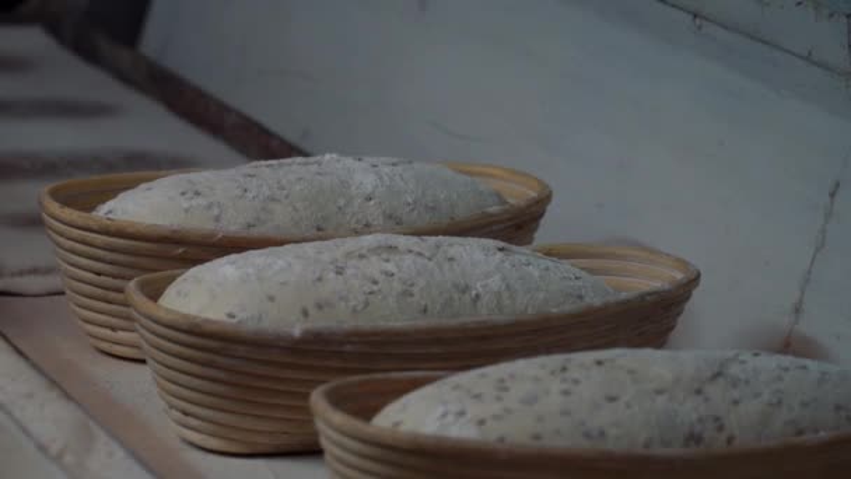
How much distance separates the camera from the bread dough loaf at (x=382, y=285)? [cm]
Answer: The camera is separated from the bread dough loaf at (x=382, y=285) by 110.8 cm.
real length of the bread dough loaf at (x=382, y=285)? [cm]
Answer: A ruler laid along the bread dough loaf at (x=382, y=285) would read about 22.0 cm.
